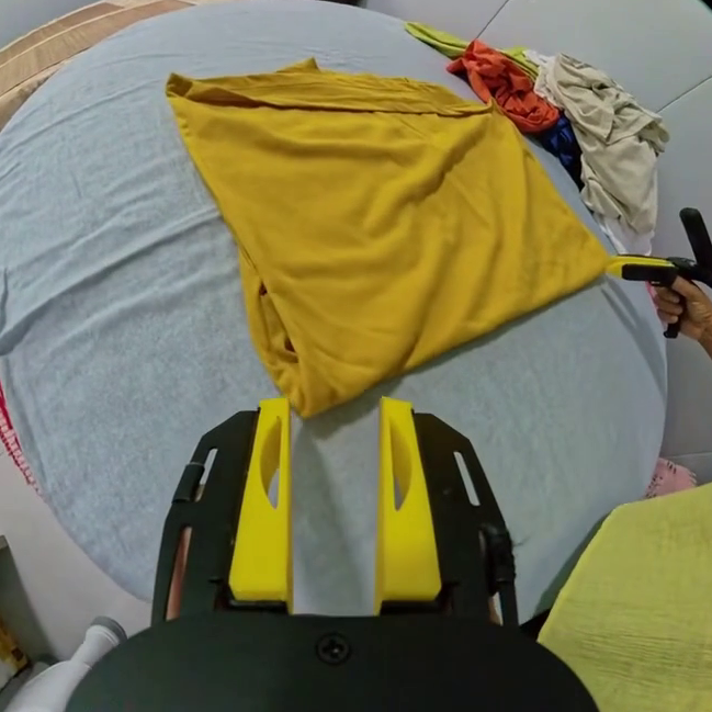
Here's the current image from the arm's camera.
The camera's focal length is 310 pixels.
1. the point at (195, 406) further from lens than the point at (326, 243)
(yes/no)
No.
2. Out of the point at (449, 324) and the point at (216, 402), which is closer in?
The point at (216, 402).
3. distance camera the point at (232, 330)
In cm, please.
Around 23.0 cm.
4. Which is closer to the camera if you compare the point at (205, 411) and the point at (521, 275)?
The point at (205, 411).
